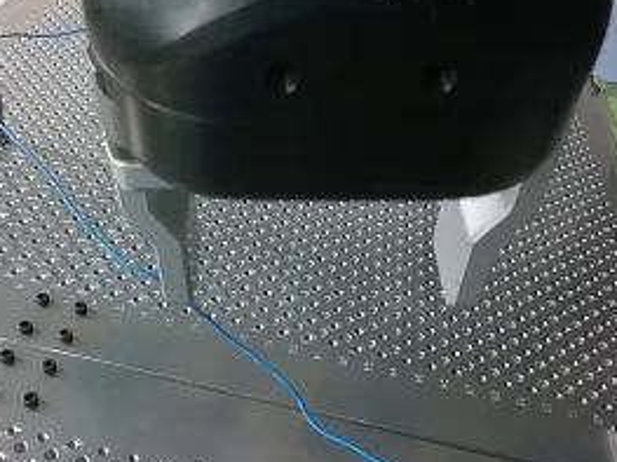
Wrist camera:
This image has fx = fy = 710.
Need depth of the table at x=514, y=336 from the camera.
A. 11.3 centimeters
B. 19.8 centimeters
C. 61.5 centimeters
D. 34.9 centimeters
C. 61.5 centimeters
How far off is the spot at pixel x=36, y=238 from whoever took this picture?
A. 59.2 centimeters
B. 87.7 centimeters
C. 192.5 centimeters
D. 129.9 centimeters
A. 59.2 centimeters
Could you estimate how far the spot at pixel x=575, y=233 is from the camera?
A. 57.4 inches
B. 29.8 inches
B. 29.8 inches
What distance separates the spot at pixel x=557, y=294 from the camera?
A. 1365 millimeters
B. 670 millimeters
B. 670 millimeters
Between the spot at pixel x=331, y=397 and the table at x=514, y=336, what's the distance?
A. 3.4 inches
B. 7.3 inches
B. 7.3 inches
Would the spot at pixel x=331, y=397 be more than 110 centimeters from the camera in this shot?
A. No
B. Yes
A. No
